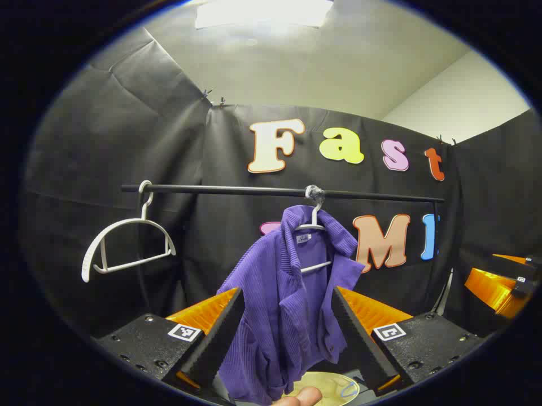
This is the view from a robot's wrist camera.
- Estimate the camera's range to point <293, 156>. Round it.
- 79 cm
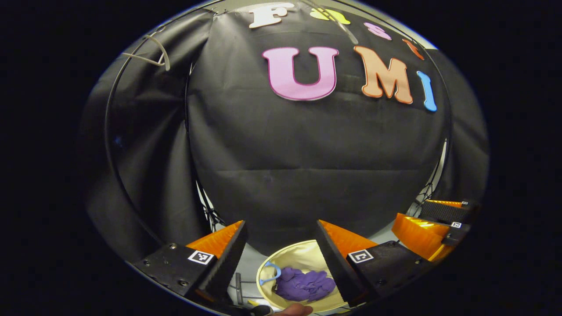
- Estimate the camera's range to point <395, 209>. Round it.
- 57 cm
